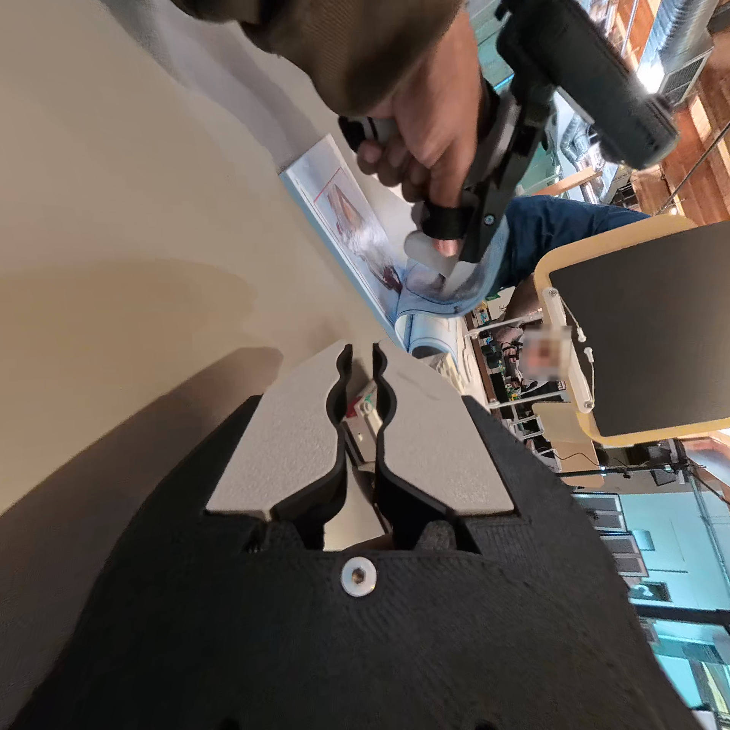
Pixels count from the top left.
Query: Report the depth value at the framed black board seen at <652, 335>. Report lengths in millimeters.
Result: Roughly 481 mm.
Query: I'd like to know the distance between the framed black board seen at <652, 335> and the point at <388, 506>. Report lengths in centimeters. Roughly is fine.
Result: 61 cm or so.
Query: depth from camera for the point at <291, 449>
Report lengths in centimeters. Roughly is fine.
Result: Depth: 8 cm.
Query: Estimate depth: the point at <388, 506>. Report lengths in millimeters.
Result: Somewhere near 74 mm.
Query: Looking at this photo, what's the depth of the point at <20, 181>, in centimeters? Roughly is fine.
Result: 9 cm or so.
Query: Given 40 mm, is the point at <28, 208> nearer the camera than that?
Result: no
